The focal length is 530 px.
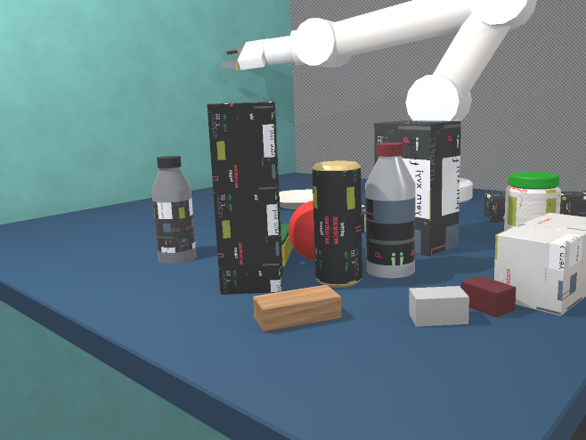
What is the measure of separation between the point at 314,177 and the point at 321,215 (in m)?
0.04

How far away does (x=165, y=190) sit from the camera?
0.68 m

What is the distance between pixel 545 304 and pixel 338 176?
0.23 metres

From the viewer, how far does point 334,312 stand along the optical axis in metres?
0.50

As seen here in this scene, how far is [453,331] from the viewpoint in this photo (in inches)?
18.30

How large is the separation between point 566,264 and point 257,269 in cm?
30.2

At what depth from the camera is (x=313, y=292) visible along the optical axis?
0.51m

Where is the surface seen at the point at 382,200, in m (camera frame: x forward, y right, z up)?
(0.591, 0.100, 0.021)

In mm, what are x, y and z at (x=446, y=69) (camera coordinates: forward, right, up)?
(965, 282, 277)

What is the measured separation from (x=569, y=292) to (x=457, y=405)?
0.21 meters

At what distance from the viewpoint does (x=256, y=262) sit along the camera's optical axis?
572 mm

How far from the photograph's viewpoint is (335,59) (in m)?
1.16

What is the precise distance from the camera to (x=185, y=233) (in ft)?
2.29

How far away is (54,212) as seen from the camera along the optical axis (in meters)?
1.05

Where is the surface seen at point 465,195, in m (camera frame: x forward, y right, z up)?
(1.005, 0.328, 0.047)

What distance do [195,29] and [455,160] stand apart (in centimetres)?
78.1

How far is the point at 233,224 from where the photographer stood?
0.56 m

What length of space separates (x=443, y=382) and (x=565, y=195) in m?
0.57
